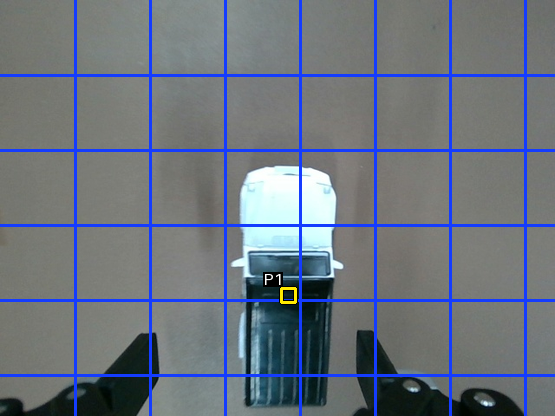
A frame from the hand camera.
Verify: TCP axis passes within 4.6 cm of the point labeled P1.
Yes.
